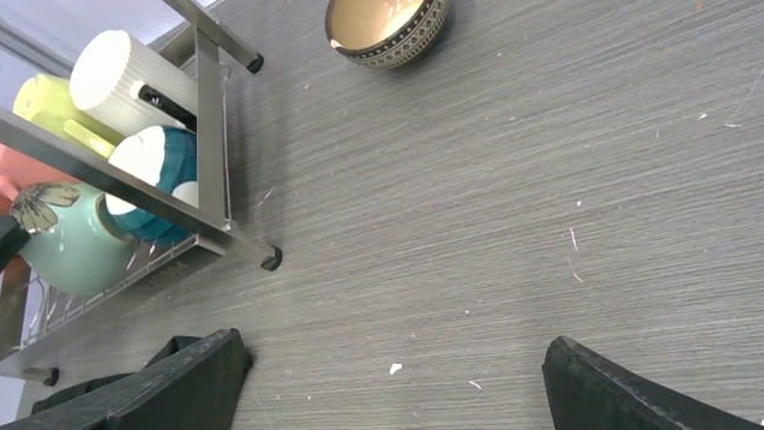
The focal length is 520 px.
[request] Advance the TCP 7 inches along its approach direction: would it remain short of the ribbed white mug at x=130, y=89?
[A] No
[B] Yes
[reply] [B]
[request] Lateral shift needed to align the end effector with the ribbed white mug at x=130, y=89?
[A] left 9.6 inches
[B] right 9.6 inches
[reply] [A]
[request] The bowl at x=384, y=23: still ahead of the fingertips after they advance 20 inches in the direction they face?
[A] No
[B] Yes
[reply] [A]
